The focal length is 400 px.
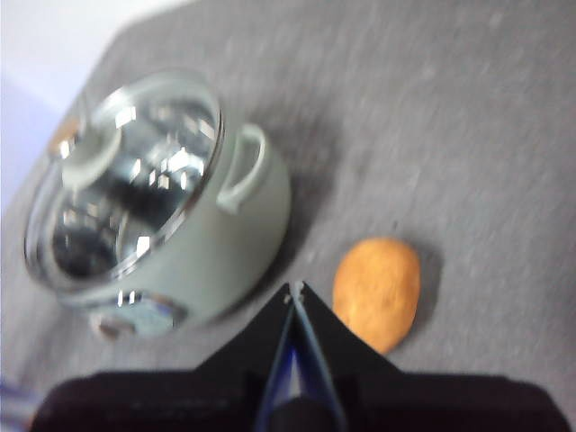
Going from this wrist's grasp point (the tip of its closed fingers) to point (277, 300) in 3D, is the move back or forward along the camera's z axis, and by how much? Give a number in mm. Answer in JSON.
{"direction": "back", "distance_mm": 19}

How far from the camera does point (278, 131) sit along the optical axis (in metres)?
0.507

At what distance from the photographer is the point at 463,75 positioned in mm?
409

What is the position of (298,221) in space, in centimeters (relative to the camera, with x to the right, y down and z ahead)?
(0.3, 0.8, 42.7)

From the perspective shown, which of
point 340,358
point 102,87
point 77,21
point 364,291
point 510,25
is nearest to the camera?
point 340,358

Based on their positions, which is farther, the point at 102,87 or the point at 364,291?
the point at 102,87

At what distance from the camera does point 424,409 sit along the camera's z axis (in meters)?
0.053

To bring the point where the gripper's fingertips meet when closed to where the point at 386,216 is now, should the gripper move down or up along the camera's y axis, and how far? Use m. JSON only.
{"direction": "up", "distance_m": 0.024}

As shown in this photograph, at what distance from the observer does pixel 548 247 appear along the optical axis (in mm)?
301

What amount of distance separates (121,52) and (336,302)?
2.767 ft

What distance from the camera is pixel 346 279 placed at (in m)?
0.306

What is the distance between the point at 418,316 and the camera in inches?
12.78

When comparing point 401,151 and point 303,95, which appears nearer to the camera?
point 401,151

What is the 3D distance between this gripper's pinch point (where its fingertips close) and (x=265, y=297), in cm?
27.5

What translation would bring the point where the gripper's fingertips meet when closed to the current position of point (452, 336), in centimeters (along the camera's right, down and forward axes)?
(11.8, 6.5, 17.2)

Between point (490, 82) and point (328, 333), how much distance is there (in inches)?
14.84

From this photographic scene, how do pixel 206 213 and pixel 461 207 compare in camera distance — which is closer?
pixel 206 213

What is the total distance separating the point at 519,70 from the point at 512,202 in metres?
0.139

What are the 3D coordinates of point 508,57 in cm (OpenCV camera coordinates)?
(20.5, -15.2, 39.3)

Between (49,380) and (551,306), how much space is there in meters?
0.547

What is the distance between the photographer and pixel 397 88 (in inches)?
17.49

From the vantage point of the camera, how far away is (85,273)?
39.6 cm

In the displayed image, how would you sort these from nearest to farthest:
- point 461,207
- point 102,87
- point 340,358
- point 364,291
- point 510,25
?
point 340,358
point 364,291
point 461,207
point 510,25
point 102,87

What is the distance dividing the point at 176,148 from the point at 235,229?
160 millimetres

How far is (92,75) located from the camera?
3.039 feet

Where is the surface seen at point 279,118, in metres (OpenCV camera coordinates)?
(-0.020, -0.124, 0.519)

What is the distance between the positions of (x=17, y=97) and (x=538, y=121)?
1105mm
